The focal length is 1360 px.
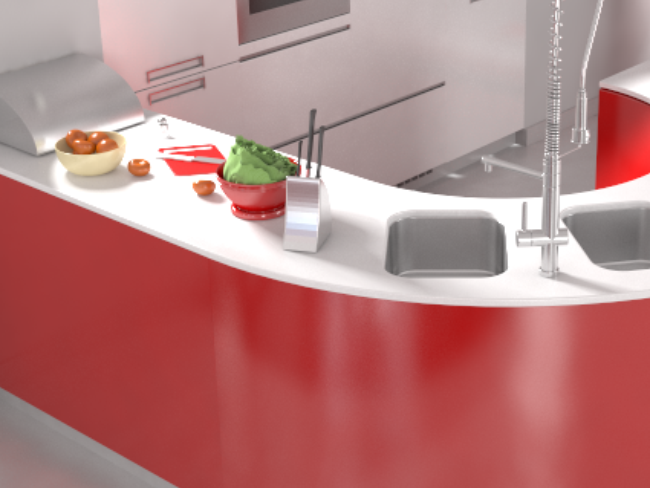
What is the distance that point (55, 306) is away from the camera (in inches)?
161

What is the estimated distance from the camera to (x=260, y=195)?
3568 millimetres

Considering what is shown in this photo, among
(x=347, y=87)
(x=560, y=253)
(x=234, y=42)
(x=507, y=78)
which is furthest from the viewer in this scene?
(x=507, y=78)

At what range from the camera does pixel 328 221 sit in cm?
350

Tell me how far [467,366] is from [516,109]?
335 centimetres

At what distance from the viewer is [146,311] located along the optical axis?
3758mm

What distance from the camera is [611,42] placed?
6883mm

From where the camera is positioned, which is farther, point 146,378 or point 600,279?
point 146,378

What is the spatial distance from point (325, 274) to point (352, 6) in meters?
2.31

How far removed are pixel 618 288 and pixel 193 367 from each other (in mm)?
1175

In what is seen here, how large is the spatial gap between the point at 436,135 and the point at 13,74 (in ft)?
7.40

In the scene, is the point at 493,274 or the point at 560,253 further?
the point at 493,274

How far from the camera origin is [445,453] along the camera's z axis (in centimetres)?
336

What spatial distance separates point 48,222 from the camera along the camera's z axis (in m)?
3.96

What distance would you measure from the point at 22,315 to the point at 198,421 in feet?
2.61

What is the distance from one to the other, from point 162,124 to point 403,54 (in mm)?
1751

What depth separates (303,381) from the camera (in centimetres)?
343

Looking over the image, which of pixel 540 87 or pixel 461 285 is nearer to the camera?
pixel 461 285

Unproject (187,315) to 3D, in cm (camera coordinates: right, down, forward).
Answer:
(-36, 19, 363)

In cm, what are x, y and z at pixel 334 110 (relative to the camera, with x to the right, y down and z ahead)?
(4, -54, 548)

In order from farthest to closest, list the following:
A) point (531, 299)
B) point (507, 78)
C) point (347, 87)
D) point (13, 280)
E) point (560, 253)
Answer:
point (507, 78), point (347, 87), point (13, 280), point (560, 253), point (531, 299)

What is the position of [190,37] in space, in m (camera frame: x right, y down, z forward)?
(-0.47, -0.73, 4.83)

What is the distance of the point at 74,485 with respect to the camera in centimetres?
412
